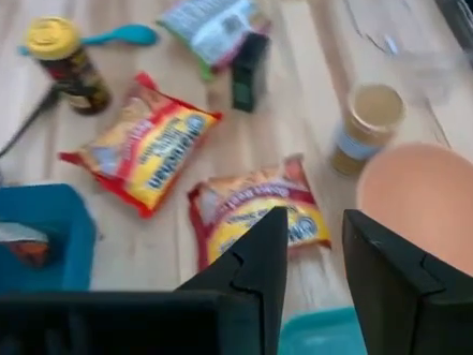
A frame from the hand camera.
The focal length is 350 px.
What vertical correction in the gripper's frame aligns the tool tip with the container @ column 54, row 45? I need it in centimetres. up by 4.5 cm
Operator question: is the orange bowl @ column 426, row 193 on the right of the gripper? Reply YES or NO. YES
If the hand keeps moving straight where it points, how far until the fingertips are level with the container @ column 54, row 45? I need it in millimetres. ~258 mm
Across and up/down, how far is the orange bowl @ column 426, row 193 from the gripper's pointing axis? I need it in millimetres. right by 150 mm, then down by 115 mm
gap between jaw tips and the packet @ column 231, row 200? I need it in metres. ~0.241 m
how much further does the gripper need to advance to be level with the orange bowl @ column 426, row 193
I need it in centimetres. ~26.2 cm
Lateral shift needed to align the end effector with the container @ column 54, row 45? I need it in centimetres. left by 23.6 cm
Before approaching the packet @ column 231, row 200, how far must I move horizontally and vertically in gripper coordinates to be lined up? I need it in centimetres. left by 6.3 cm, then down by 9.8 cm
